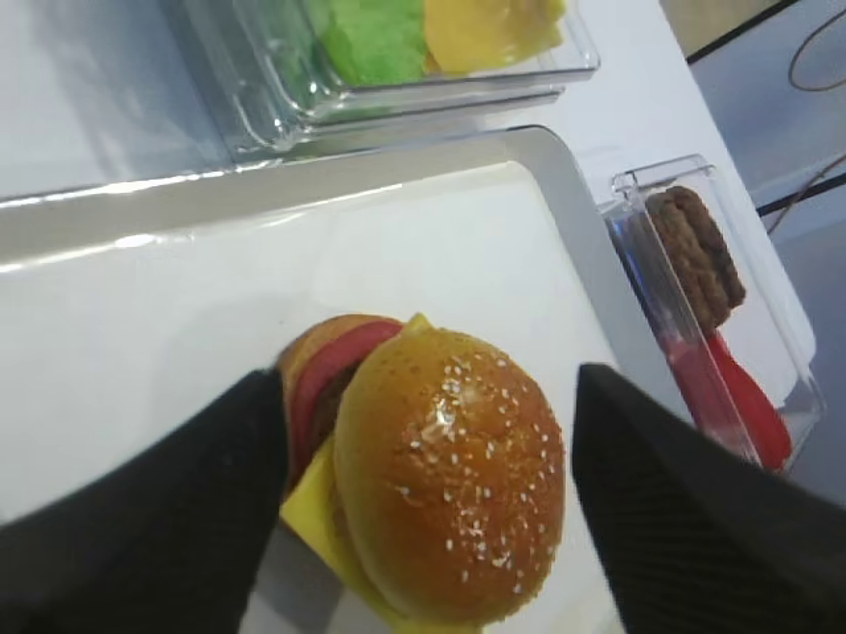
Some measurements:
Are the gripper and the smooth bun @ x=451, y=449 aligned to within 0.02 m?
no
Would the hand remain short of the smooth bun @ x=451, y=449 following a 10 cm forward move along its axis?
no
